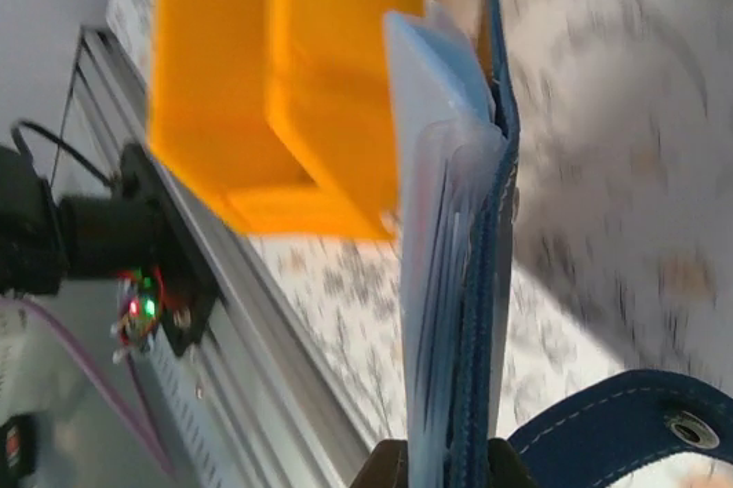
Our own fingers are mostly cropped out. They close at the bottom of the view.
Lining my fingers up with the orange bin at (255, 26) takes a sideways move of 10.3 cm left.
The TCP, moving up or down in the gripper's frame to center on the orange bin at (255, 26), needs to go 5.0 cm up.
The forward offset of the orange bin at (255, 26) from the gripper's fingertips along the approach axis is 24.8 cm.
